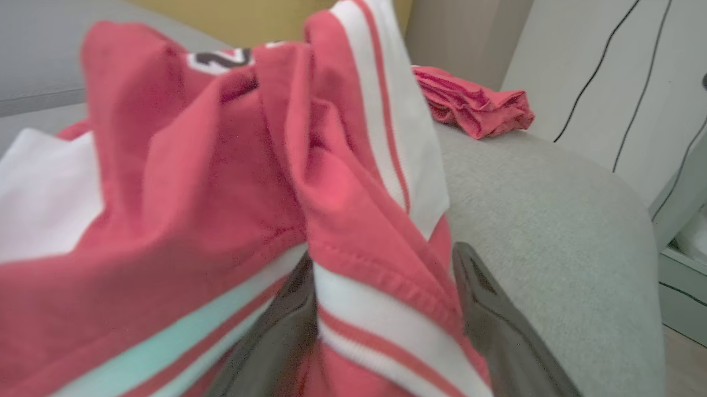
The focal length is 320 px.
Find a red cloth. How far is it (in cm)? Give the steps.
Pixel: (489, 113)
Edge pixels: (463, 130), (476, 84)
Size in pixels = √((476 - 463)² + (130 - 84)²) = 48 px
Real size ≈ 4.8 cm
Depth = focal length × real size / size in pixels = 320 × 4.8 / 48 = 32.0 cm
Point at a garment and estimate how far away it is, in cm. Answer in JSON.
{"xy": [251, 156], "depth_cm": 9.0}
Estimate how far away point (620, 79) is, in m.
0.737
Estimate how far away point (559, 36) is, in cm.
77.9
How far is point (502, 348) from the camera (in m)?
0.071
